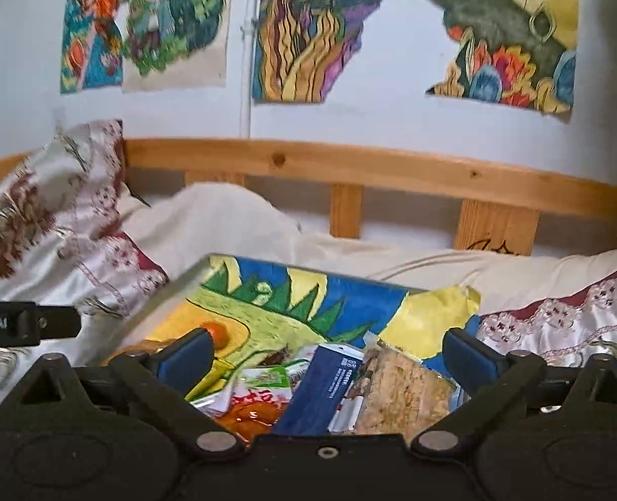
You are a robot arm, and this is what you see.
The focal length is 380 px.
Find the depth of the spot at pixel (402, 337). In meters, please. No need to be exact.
0.40 meters or so.
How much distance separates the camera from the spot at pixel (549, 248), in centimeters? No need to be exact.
It's roughly 48 centimeters from the lens.
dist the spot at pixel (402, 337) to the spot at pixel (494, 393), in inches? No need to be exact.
Somewhere around 13 inches.
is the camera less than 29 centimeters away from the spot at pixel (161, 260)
No
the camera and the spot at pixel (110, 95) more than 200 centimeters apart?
No
